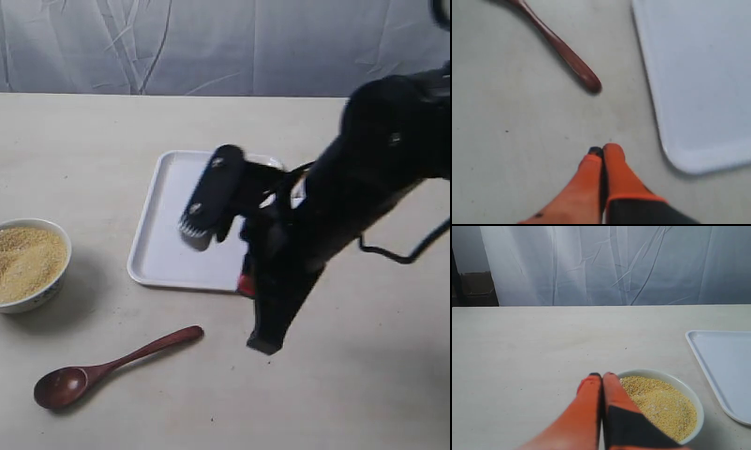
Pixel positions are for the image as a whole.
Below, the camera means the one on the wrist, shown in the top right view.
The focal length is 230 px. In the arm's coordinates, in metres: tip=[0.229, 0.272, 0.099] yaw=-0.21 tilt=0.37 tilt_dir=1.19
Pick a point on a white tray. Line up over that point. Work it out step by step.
White tray: at (699, 70)
Where the gripper would land: (593, 137)
Offset right in the picture ≈ 0.109 m
Offset up in the picture ≈ 0.070 m
Picture right, in the arm's axes = (cos(yaw), sin(yaw)) = (cos(-0.21), sin(-0.21)) = (0.978, -0.208)
Picture up, in the arm's axes = (-sin(yaw), cos(yaw)) = (0.208, 0.978)
Move = offset right × picture right + offset up × picture up = 0.109 × (0.978, -0.208) + 0.070 × (0.208, 0.978) = (0.121, 0.046) m
Target = tip + move = (0.229, 0.272) + (0.121, 0.046) = (0.350, 0.318) m
Length of the move = √(0.121² + 0.046²) = 0.129 m
Already lined up (within 0.02 m)? 0.129 ≥ 0.02, so no
